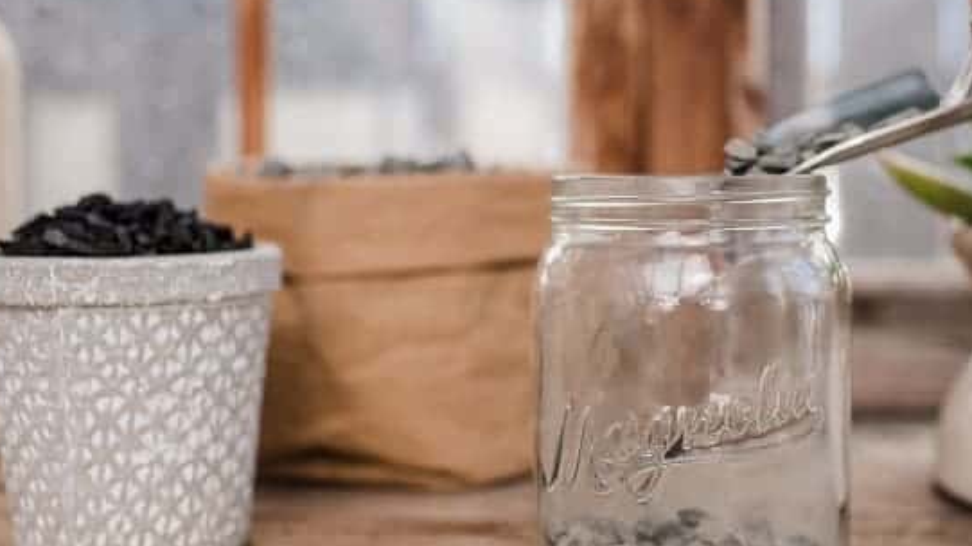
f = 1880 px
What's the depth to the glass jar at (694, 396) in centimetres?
61.0
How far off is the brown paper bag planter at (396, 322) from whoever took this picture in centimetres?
72.1
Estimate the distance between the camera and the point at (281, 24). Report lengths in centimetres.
91.6
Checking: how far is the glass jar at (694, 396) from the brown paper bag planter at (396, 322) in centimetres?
16.0
